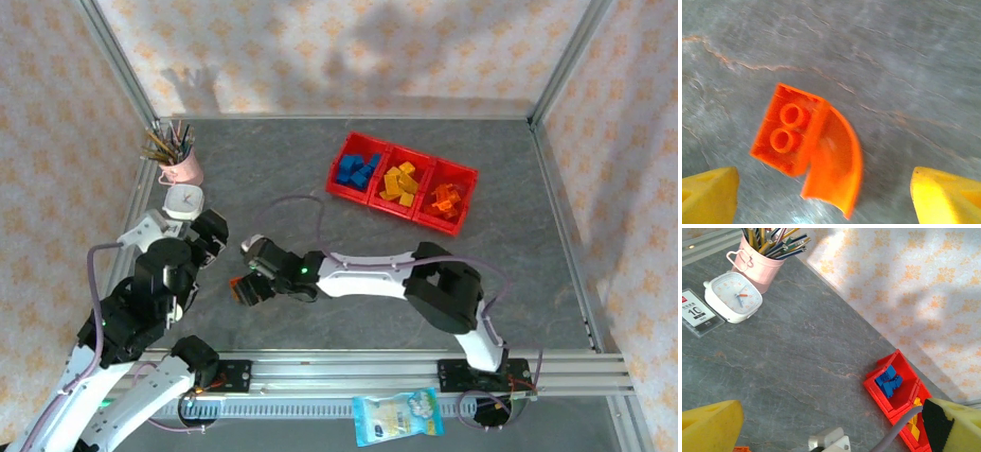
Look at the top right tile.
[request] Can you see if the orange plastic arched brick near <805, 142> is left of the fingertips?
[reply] yep
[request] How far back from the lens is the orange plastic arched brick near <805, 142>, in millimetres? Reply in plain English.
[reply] 128 mm, roughly.
